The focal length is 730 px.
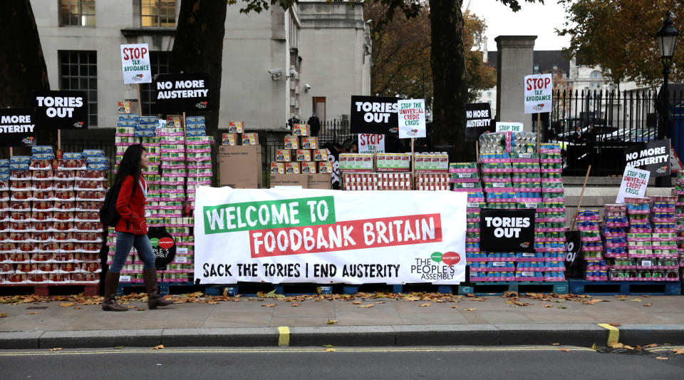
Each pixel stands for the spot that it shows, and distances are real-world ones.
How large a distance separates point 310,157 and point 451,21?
660 centimetres

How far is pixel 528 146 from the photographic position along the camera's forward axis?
396 inches

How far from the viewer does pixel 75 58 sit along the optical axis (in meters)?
28.7

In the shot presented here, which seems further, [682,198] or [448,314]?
[682,198]

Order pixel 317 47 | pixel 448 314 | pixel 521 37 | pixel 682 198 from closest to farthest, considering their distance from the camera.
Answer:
pixel 448 314 → pixel 682 198 → pixel 521 37 → pixel 317 47

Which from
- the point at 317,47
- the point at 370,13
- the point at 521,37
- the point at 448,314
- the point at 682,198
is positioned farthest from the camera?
the point at 370,13

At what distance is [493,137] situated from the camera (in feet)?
33.3

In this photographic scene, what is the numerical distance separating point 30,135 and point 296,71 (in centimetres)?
2806

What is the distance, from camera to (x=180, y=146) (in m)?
9.95

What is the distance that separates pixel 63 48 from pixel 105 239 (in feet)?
67.3

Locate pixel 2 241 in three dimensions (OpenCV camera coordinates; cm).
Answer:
(-453, 68, 970)

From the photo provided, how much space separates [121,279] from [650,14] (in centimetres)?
2850

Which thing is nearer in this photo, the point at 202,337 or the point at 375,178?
the point at 202,337

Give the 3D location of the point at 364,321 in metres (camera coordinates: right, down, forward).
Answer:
(0.25, 1.46, 8.08)

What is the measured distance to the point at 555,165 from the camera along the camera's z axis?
9992 mm

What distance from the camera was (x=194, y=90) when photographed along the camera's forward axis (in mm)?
10469

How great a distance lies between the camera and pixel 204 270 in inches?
380

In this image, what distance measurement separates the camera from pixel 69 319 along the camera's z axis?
8.23 metres

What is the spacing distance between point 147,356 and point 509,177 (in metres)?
5.39

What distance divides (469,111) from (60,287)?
7.96 m

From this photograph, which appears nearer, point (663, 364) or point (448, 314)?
point (663, 364)

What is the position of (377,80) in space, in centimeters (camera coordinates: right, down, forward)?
(312, -952, 6303)

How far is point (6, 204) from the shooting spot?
32.0 feet
